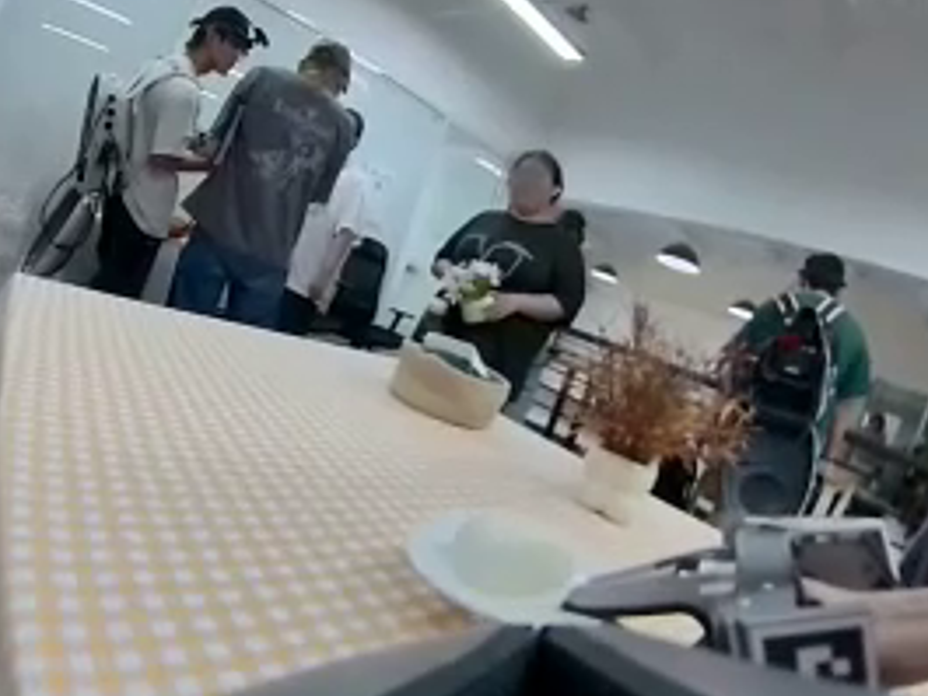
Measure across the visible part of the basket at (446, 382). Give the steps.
Real size: about 19.0 cm
Edges: (396, 358), (503, 401)
Size in the image = sqrt((503 - 396)^2 + (401 - 358)^2) = 115 px
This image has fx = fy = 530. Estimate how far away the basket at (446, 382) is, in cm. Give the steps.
Depth = focal length * real size / size in the image = 530 * 19.0 / 115 = 87.6 cm
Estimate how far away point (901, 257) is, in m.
2.942
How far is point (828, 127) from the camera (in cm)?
328.9
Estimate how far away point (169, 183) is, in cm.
172.3
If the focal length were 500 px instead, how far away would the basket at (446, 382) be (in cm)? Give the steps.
Depth = focal length * real size / size in the image = 500 * 19.0 / 115 = 82.6 cm
